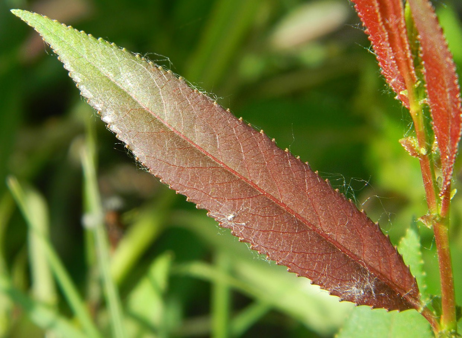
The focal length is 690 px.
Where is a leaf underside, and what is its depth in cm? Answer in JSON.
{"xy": [234, 173], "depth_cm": 9.4}
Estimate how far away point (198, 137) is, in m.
0.094
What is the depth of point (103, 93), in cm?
9.2
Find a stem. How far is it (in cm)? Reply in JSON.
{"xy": [437, 222], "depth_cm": 9.3}
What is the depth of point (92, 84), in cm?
9.2
